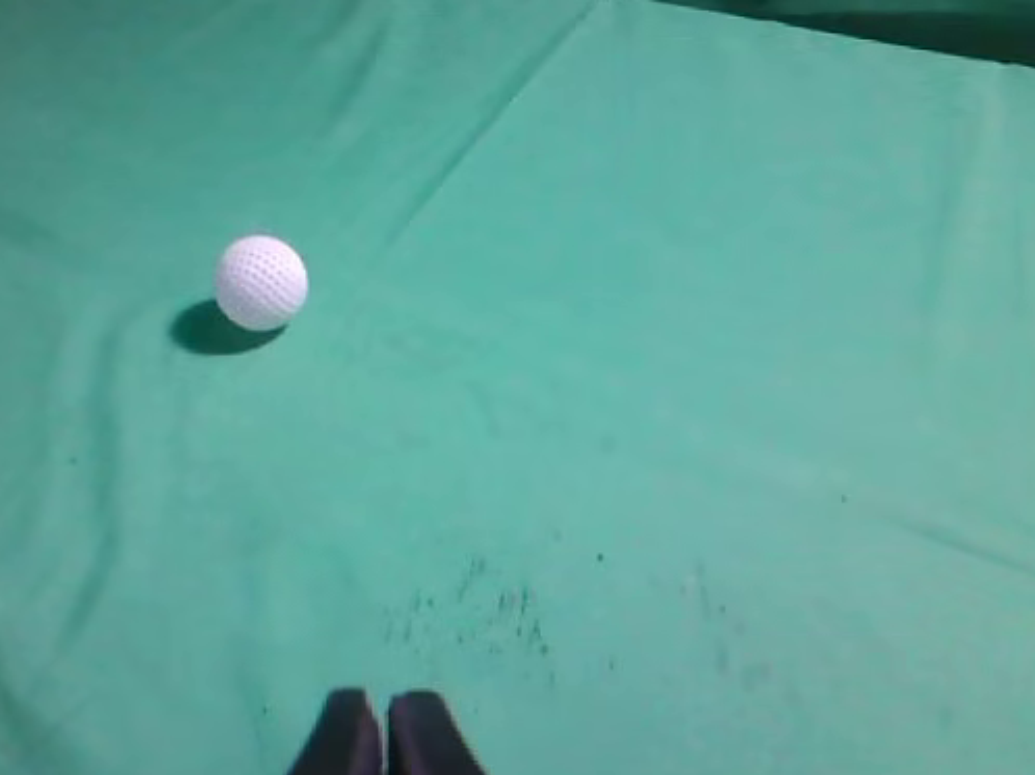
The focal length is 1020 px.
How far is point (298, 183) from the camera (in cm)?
53.7
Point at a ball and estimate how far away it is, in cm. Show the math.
Position in the image: (260, 275)
Opposite edges: (261, 235), (261, 331)
Span in pixels = 331 − 235 = 96 px
Real span ≈ 4.0 cm
Distance = focal length × real span ÷ span in pixels = 1020 × 4.0 ÷ 96 = 42.5 cm
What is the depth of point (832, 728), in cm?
31.8
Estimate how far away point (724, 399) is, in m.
0.414
